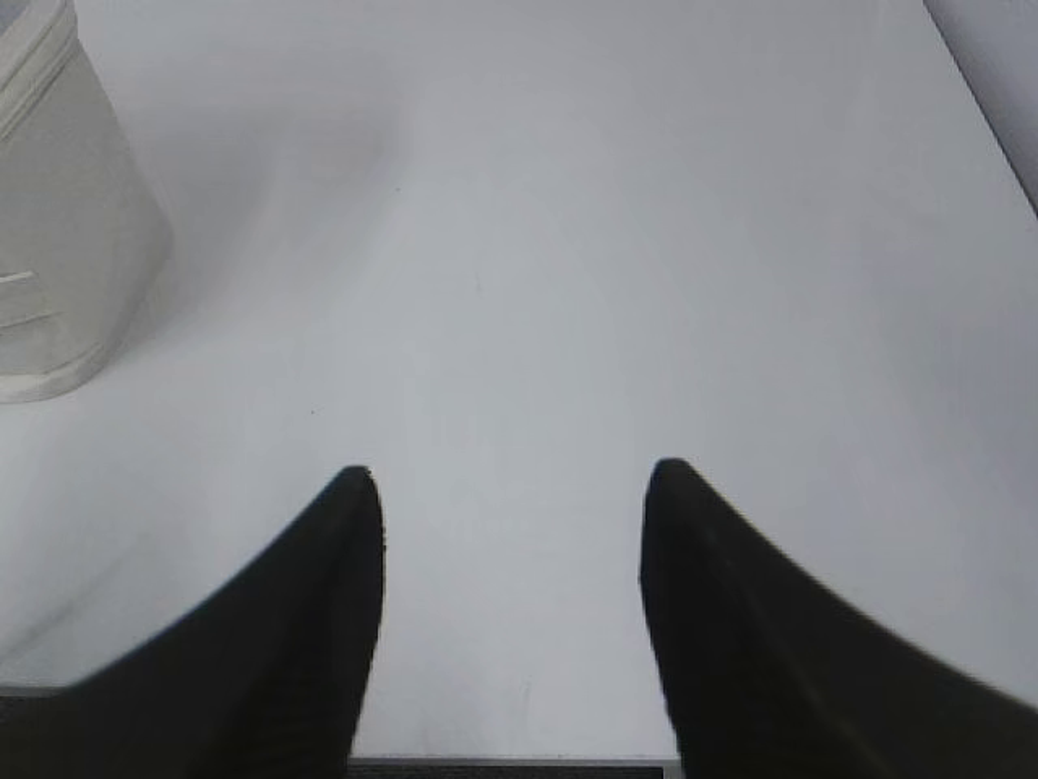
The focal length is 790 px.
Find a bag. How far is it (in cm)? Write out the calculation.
Location: (65, 211)
Edges: (85, 52), (85, 382)
Apparent size = 382 − 52 = 330 px
True size ≈ 14.9 cm
Distance = focal length × true size ÷ apparent size = 790 × 14.9 ÷ 330 = 35.7 cm
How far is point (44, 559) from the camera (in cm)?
33.3
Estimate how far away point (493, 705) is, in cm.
29.2
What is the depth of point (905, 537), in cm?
32.5
